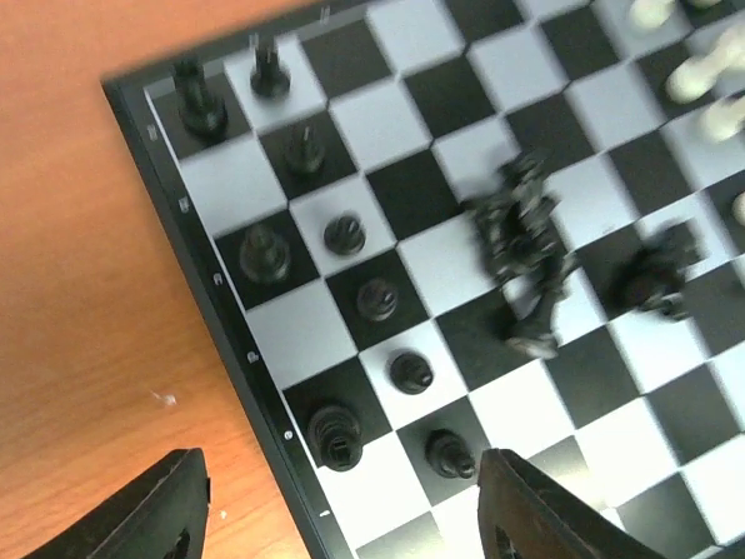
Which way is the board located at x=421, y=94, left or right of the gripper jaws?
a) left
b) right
b)
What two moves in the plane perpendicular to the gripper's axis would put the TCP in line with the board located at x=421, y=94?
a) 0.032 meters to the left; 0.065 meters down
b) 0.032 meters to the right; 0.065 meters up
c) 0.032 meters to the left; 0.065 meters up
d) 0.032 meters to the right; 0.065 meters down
b)
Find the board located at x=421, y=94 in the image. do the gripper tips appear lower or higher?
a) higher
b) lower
b)
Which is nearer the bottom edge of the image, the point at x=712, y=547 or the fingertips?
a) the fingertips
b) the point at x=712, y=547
b)
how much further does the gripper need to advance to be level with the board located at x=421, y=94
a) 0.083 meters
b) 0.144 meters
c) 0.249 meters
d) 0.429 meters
b)
